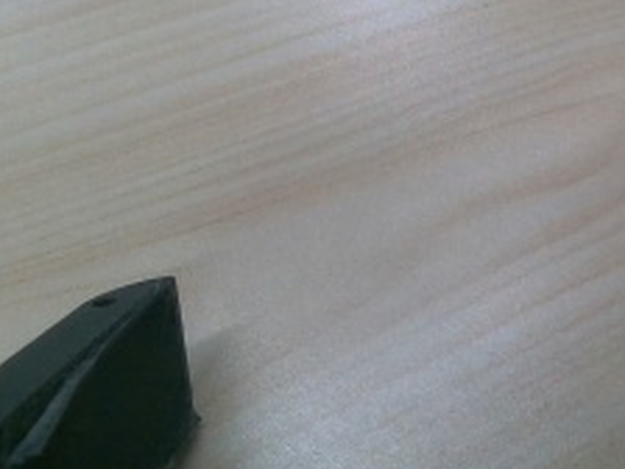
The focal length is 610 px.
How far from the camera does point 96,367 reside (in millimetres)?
72

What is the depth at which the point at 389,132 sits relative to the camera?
13.0 centimetres

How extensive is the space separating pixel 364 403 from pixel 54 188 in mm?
78

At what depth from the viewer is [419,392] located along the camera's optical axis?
0.336ft

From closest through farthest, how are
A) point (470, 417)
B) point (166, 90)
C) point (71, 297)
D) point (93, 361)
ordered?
point (93, 361), point (470, 417), point (71, 297), point (166, 90)

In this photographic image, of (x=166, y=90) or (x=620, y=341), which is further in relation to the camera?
(x=166, y=90)

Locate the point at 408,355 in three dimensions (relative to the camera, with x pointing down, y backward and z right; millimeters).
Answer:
(22, -106, 17)

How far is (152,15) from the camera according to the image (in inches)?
6.14

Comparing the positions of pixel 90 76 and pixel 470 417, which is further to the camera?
pixel 90 76

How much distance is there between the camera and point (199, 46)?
0.489ft

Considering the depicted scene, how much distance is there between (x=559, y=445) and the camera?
0.309ft

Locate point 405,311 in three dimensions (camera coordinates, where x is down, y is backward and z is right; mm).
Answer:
(14, -110, 17)

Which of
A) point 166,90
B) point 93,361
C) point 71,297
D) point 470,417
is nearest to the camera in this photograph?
point 93,361

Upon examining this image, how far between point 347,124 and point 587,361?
7.0 centimetres

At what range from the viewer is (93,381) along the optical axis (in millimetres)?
71

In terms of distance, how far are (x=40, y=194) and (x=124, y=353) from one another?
6.9cm

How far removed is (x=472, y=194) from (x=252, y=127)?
0.163 ft

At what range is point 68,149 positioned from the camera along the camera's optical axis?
0.139m

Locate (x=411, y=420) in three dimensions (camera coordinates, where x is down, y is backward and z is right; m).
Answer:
(0.031, -0.100, 0.017)

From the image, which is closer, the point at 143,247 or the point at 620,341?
the point at 620,341

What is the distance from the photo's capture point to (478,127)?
128 mm

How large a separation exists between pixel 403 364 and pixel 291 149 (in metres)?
0.052

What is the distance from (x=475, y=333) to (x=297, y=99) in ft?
0.216
